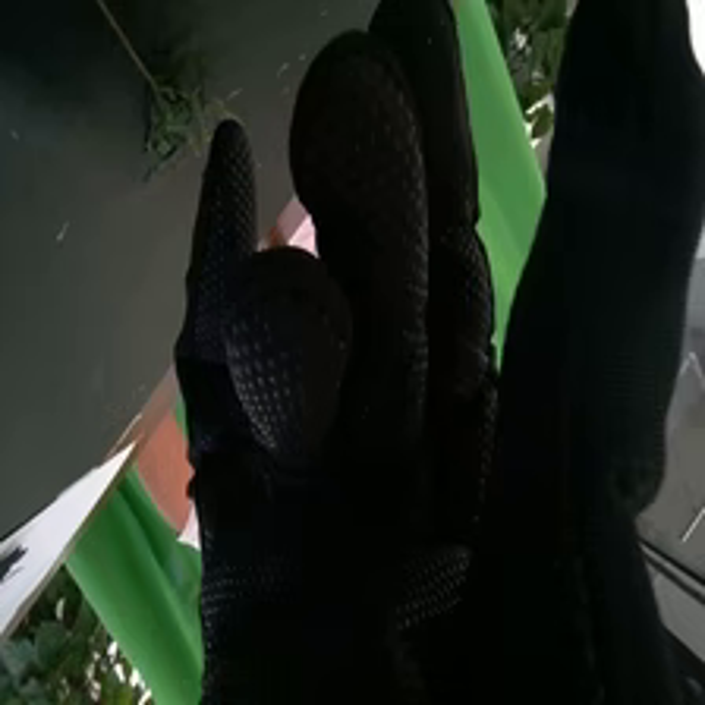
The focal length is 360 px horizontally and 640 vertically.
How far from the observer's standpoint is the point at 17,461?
18.0cm

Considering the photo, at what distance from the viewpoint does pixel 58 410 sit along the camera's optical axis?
0.187 metres

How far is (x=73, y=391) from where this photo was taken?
190 millimetres

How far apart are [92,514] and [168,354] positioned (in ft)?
0.694

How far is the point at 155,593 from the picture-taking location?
122.4cm

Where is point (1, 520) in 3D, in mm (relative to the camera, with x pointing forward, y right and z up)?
(204, -205, -56)

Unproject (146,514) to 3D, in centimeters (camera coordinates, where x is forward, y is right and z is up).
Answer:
(125.5, -74.6, -32.9)

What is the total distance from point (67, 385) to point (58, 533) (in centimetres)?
19.5

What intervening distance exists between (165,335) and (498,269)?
1280 millimetres

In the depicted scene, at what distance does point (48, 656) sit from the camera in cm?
215.2

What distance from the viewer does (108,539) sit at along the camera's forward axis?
3.786 feet

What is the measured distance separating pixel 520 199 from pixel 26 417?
144.2 cm

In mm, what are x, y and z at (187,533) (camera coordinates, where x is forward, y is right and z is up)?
(646, -309, -189)

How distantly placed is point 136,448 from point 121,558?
99.0 cm

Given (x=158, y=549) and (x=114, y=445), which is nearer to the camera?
(x=114, y=445)

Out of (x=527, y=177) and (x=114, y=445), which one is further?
(x=527, y=177)

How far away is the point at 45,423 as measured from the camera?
18.3cm

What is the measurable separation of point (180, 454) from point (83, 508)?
0.317 metres

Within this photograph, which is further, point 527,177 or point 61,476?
point 527,177

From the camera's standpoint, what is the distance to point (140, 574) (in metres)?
1.199

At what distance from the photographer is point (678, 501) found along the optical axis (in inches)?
114.22
